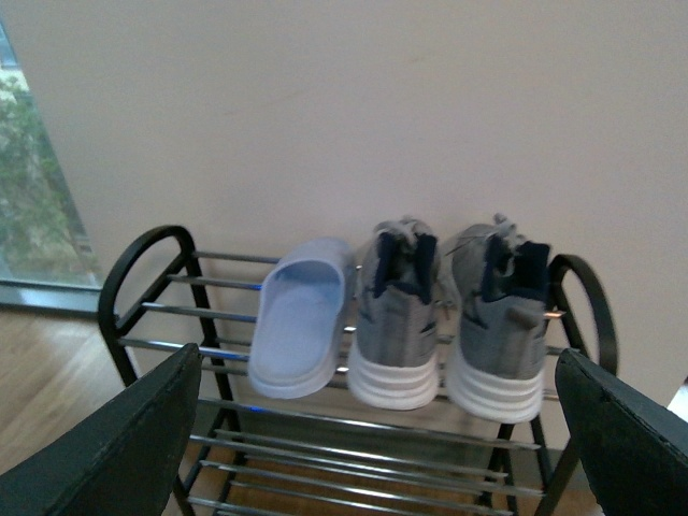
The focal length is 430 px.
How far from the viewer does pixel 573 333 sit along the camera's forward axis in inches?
19.36

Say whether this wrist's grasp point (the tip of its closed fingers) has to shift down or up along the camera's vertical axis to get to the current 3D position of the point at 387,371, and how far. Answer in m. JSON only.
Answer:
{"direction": "down", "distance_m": 0.071}

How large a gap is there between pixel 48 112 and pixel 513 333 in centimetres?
61.1

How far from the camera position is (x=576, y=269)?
0.45m

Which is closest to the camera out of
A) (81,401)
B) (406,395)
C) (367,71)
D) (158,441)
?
(158,441)

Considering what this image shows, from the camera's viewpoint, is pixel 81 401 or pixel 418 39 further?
pixel 81 401

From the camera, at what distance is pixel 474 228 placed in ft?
1.59

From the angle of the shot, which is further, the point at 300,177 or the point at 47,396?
the point at 47,396

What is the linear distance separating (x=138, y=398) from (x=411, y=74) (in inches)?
18.35

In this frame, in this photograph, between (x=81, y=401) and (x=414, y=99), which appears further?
(x=81, y=401)

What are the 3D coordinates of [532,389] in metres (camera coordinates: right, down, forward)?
(0.147, 0.099, 0.333)

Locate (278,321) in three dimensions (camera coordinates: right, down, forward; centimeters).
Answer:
(-6.6, 6.0, 43.5)

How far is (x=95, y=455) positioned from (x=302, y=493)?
2.739ft

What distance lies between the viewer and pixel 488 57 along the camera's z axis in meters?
0.45

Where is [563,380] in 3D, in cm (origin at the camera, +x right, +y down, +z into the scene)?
(5.0, 2.7, 9.6)

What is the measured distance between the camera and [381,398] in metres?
0.38

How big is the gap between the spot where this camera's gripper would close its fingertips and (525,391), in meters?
0.28

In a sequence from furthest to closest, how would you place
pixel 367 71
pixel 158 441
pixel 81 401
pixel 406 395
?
pixel 81 401, pixel 367 71, pixel 406 395, pixel 158 441

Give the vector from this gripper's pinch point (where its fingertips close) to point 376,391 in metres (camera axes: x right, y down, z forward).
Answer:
(0.021, 0.091, 0.276)

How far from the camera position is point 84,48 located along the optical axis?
1.650 feet

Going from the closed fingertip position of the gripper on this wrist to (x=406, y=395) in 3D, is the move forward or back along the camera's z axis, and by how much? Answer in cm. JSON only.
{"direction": "forward", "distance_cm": 27.4}

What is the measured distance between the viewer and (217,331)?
0.71m

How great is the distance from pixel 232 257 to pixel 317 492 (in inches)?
19.72

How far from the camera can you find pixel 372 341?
1.230 ft

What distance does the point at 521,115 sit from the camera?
47.0cm

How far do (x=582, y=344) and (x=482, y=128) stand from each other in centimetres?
27.2

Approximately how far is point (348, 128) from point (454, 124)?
12.2 centimetres
